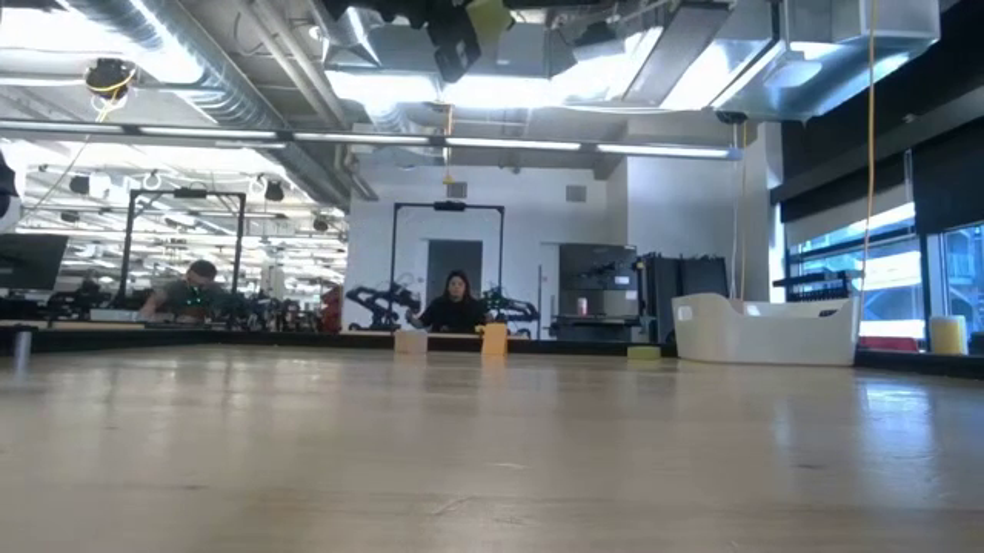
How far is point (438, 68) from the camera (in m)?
0.532
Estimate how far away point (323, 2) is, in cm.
52.1
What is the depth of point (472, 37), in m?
0.548
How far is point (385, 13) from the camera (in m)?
0.509
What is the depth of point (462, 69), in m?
0.549
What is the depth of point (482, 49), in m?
0.558
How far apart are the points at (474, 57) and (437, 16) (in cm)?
6.6
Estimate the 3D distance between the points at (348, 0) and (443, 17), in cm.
11.3
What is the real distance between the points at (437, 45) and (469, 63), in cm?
4.0
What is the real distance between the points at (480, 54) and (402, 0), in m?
0.109
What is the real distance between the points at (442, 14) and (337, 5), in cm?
12.6
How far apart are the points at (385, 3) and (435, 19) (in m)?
0.053
